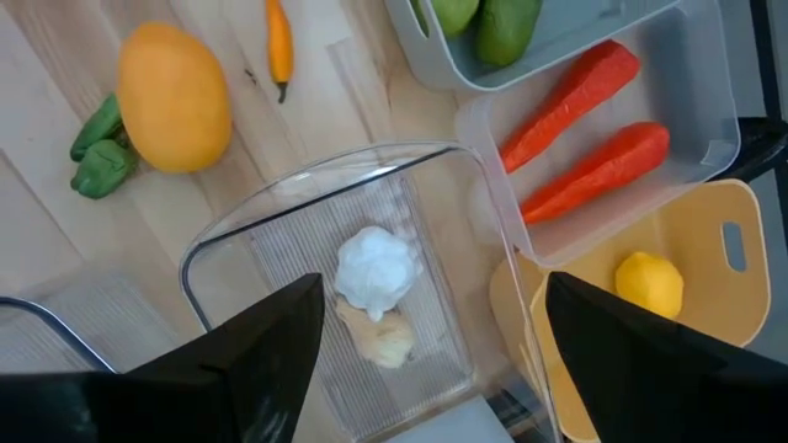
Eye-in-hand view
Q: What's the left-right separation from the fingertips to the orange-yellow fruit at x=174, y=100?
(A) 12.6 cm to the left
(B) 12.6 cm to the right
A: A
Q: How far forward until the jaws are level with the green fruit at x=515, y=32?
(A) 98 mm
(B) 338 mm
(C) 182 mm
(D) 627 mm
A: C
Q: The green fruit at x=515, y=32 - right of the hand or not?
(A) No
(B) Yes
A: B
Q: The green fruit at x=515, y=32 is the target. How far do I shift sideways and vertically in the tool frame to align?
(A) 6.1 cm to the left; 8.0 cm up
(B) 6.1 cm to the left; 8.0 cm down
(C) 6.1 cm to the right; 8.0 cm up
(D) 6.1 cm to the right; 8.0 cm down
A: C
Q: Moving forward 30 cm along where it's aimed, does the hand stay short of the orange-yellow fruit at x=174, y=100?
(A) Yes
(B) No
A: B
